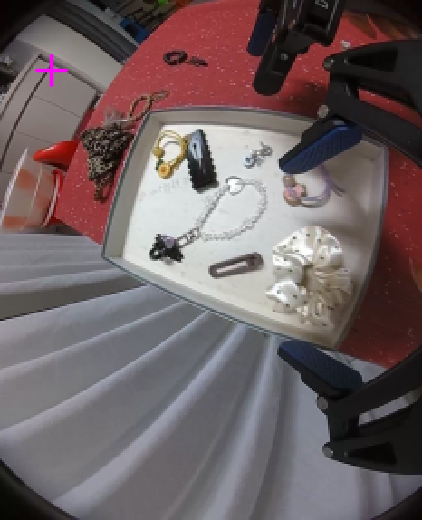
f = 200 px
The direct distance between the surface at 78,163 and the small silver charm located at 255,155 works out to 37.0 centimeters.
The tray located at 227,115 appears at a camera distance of 19.0 centimeters.
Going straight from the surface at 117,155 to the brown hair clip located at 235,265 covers 25.2 centimeters.
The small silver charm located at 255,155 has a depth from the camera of 19.9 centimeters.
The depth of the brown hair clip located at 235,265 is 21.0 centimeters.
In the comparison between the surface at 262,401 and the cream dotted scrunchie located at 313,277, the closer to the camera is the cream dotted scrunchie located at 313,277.
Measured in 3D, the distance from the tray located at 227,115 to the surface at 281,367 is 53.1 centimeters.
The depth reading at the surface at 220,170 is 21.1 centimeters.
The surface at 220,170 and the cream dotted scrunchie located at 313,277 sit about 15.0 centimeters from each other.
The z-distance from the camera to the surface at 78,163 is 31.0 centimeters.
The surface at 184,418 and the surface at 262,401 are 17.0 centimeters apart.
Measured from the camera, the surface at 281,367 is 44.3 centimeters away.
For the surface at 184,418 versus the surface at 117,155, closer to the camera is the surface at 184,418.
